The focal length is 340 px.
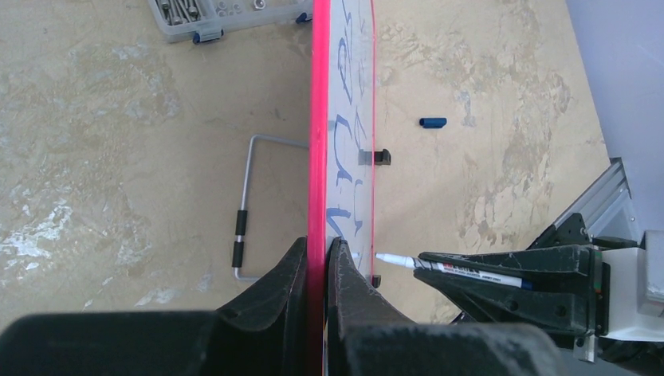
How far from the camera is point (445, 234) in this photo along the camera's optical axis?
1.609 ft

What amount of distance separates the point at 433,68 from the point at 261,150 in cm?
27.9

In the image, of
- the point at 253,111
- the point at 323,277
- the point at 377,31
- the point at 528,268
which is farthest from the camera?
the point at 377,31

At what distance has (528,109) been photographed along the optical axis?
1.898ft

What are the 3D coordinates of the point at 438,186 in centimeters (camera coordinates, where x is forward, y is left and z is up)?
(48.4, -15.1, 0.2)

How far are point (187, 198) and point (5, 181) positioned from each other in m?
0.137

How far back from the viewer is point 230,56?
35.9 centimetres

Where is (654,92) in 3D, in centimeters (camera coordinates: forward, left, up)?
(60.7, -58.9, 17.6)

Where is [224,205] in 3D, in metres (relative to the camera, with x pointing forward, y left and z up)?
(0.354, 0.110, -0.018)

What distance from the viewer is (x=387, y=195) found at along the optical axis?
445 millimetres

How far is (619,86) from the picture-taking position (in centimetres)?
64.2

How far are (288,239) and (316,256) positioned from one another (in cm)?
27.5

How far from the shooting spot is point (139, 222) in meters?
0.321

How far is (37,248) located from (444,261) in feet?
1.117

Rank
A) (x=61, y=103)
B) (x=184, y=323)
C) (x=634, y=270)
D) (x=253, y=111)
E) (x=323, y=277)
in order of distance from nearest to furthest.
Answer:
(x=184, y=323), (x=323, y=277), (x=634, y=270), (x=61, y=103), (x=253, y=111)

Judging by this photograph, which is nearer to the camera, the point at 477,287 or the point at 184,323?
the point at 184,323

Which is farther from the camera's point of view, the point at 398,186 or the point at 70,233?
the point at 398,186

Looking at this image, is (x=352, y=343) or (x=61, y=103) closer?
(x=352, y=343)

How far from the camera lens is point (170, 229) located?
333mm

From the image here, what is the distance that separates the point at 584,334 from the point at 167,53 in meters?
0.412

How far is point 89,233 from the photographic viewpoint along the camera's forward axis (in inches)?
11.96

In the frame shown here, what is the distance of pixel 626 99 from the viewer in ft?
2.116

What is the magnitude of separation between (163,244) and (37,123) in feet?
0.472
